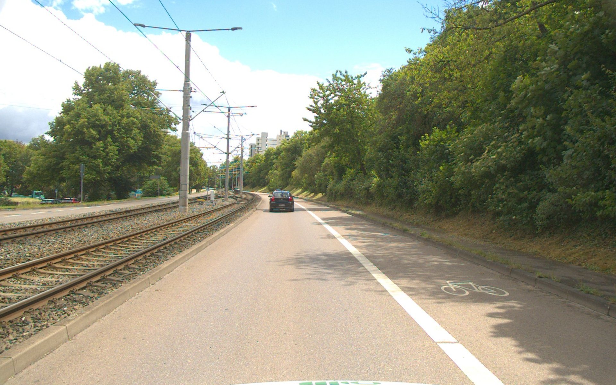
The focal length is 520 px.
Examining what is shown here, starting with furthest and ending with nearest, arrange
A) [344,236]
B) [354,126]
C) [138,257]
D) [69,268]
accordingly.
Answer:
[354,126], [344,236], [138,257], [69,268]

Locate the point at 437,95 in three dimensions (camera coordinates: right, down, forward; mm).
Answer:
(5308, -3794, 22059)

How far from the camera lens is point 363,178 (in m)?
43.4

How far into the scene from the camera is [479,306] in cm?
706

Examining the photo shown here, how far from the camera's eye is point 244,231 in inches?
762

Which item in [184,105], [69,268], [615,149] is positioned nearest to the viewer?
[615,149]

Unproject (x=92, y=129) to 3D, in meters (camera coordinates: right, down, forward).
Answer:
(-20.26, -5.22, 47.55)

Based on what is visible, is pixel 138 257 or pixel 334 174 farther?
pixel 334 174

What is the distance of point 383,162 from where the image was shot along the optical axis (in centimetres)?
2825

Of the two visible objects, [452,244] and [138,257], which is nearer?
[138,257]

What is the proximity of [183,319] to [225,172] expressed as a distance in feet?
184

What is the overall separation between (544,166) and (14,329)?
12346mm

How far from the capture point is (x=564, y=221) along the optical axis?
11.8 m

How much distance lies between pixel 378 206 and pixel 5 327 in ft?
97.3

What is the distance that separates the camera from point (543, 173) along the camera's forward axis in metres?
12.8

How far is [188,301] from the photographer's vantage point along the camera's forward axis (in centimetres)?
718

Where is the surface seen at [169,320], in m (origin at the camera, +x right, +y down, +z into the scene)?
(-1.69, 1.48, 6.13)

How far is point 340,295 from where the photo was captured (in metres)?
7.73

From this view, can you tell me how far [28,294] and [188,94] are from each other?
2490cm

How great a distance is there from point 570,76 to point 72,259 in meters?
12.1

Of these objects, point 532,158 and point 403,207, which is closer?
point 532,158

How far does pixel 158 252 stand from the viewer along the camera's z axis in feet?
42.5

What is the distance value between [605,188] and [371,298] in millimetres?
5984
